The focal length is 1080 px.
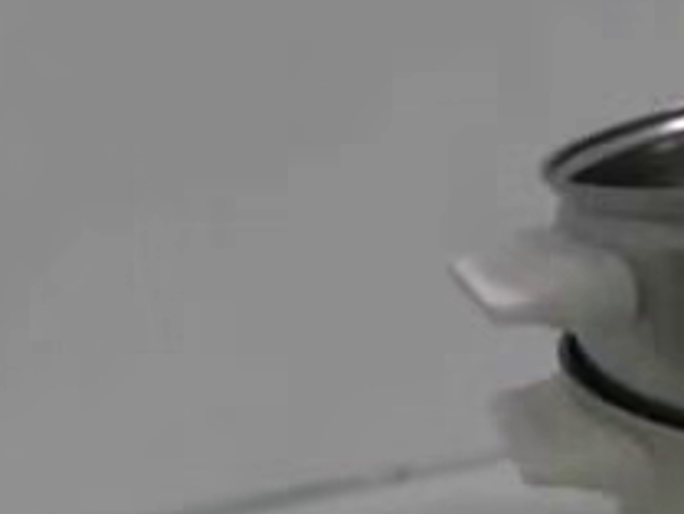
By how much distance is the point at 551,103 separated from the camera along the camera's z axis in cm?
68.2

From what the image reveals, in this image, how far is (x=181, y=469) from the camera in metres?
0.698

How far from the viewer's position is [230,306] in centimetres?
68.4

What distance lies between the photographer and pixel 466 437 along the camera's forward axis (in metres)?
0.712

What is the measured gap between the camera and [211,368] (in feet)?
2.263

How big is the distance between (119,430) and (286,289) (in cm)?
14.4

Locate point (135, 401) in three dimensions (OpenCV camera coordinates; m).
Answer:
(-0.136, 0.094, 0.688)

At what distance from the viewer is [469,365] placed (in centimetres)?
70.4

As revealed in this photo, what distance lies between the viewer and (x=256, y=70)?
26.08 inches

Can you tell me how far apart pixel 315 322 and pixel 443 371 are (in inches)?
3.48

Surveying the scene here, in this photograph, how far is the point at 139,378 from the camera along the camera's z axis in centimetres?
68.6

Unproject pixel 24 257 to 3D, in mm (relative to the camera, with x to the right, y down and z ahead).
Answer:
(-203, 0, 667)

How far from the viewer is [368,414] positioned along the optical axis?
2.309 ft

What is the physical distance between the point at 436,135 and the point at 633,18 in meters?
0.132

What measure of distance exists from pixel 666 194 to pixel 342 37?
0.371 metres

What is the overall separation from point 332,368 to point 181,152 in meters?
0.168

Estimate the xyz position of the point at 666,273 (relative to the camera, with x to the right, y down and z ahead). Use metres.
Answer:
(0.094, 0.006, 0.335)

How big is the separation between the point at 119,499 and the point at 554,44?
1.301 ft
